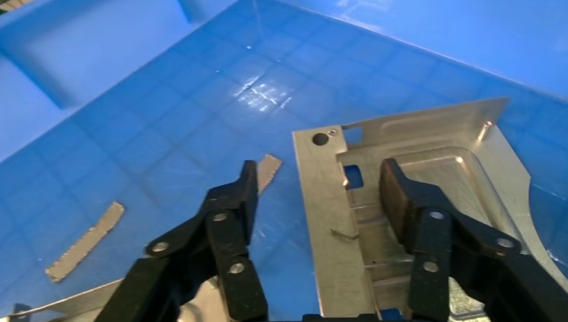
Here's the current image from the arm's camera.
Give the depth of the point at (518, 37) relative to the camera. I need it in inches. About 6.9 inches from the camera.
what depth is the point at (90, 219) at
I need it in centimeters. About 19.0 centimeters from the camera.
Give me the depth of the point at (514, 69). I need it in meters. Roughly 0.189 meters from the viewpoint.
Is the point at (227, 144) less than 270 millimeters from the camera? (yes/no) Yes.
